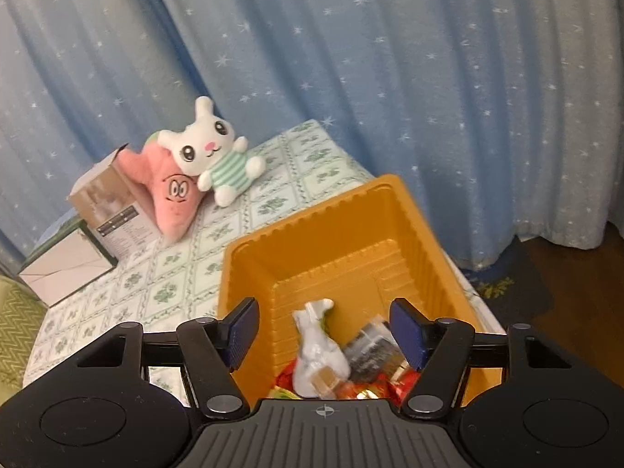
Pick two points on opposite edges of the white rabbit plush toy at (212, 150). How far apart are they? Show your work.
True span ~ 11.5 cm
Opposite edges: (187, 174), (234, 132)
Span in the image = sqrt((234 - 187)**2 + (174 - 132)**2) = 63 px
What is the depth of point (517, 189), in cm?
102.0
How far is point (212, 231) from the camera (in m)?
0.574
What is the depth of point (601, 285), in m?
0.902
